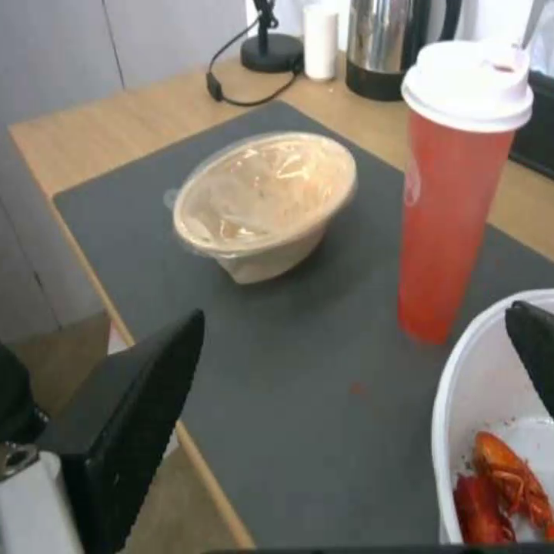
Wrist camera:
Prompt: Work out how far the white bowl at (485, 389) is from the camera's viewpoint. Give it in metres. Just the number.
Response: 0.276

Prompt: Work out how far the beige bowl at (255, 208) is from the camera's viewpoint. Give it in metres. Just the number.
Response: 0.443

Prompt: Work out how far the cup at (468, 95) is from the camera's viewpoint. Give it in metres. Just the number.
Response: 0.243

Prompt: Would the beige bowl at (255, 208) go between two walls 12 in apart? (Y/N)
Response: Y

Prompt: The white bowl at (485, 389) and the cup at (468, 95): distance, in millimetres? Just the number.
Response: 158

